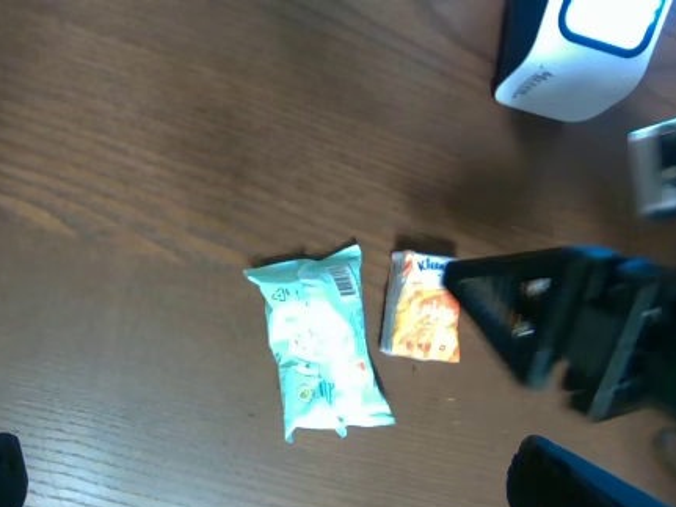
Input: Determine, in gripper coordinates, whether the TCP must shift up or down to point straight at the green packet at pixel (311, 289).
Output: Down.
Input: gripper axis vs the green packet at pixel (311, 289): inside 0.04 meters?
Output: No.
